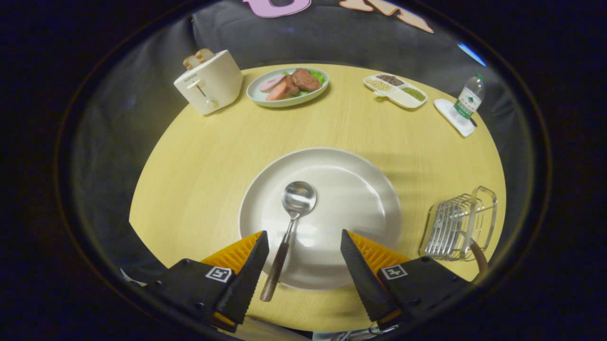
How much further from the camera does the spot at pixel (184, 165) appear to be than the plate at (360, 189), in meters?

From the viewpoint, the spot at pixel (184, 165) is farther than the plate at (360, 189) by approximately 0.083 m.

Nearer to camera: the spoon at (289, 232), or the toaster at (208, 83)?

Between the spoon at (289, 232) and the toaster at (208, 83), the one more in the foreground is the spoon.

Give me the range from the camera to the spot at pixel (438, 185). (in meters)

Seen from the camera, the spot at pixel (438, 185) lies at a depth of 0.204 m.

